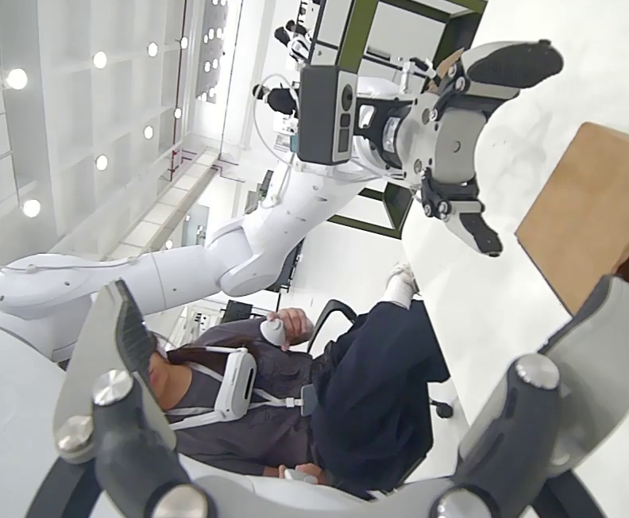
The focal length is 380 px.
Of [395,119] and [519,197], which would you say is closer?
[395,119]

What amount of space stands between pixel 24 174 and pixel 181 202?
2109mm

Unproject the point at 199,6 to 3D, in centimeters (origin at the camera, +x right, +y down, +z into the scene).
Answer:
(-189.2, -410.3, 607.9)

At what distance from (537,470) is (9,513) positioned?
1.298 ft

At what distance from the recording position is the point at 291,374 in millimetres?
941

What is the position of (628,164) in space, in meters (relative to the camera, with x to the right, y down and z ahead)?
(0.148, -0.045, 0.164)

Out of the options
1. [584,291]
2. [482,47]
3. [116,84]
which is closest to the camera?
[584,291]

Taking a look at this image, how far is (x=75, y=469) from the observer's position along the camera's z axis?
0.243 feet

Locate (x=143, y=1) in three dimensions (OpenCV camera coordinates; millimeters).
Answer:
(-2440, -3647, 5286)

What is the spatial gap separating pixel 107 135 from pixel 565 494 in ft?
20.50

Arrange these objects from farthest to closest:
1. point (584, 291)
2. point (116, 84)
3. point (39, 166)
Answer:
point (116, 84), point (39, 166), point (584, 291)

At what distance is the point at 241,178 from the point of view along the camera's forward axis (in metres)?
6.21

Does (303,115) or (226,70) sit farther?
(226,70)

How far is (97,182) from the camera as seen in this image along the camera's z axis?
5390 millimetres

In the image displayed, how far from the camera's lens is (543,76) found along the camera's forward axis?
0.759ft

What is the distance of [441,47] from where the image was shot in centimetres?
109.6

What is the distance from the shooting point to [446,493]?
0.06m

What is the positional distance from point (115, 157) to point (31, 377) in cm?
607.8

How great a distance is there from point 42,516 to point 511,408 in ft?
0.29

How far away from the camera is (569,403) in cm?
7.0

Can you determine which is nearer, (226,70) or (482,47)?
(482,47)

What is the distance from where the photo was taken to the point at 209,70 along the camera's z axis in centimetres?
638.6

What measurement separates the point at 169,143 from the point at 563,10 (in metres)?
6.98
